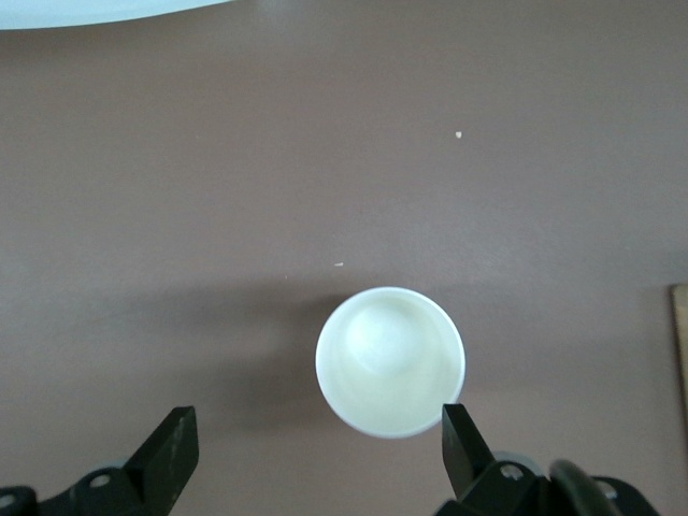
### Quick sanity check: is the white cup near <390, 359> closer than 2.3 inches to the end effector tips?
No.

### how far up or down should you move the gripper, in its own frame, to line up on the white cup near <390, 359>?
Down 0.9 inches.

